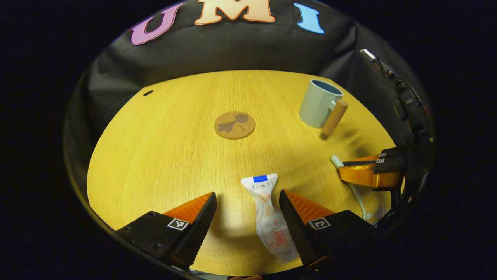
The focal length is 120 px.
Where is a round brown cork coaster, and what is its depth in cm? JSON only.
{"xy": [235, 123], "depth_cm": 23.7}
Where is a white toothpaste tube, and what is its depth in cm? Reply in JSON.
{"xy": [271, 228], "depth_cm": 11.0}
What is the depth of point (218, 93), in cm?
32.8
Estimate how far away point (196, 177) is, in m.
0.168
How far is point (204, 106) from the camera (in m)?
0.286
